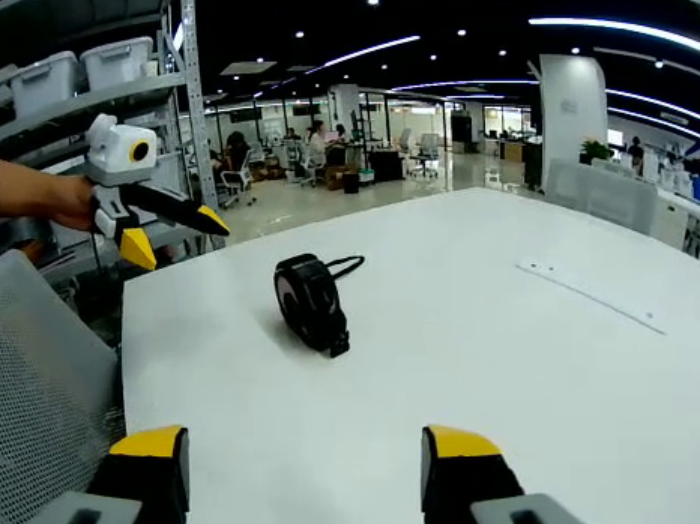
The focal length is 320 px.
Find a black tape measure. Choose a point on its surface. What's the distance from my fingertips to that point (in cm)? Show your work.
Where the fingertips would meet: pixel (316, 426), depth ≈ 12.5 cm
Black tape measure: pixel (307, 292), depth ≈ 30.3 cm
Forward = object depth - fingertip depth = 30.3 - 12.5 = 17.8 cm
Right of the fingertips ≈ -0.4 cm
Down from the fingertips ≈ -5.2 cm
Straight-line distance = √(forward² + right² + down²) = √(17.8² + (-0.4)² + (-5.2)²) = 18.5 cm
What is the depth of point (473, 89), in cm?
476.0
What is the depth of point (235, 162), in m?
4.243
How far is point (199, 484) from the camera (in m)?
0.189
